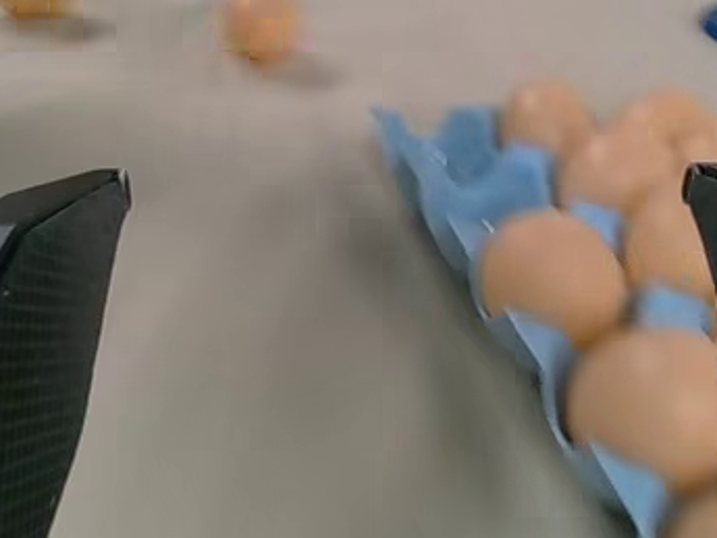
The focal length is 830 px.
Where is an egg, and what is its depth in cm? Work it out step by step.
Pixel: (657, 391)
Endpoints: (636, 462), (697, 332)
Size in the image = sqrt((697 - 636)^2 + (462 - 332)^2) = 144 px
Physical size: about 4.0 cm
Distance = focal length * physical size / size in the image = 830 * 4.0 / 144 = 23.1 cm
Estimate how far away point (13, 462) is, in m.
0.068
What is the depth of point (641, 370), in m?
0.219
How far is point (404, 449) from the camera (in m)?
0.230
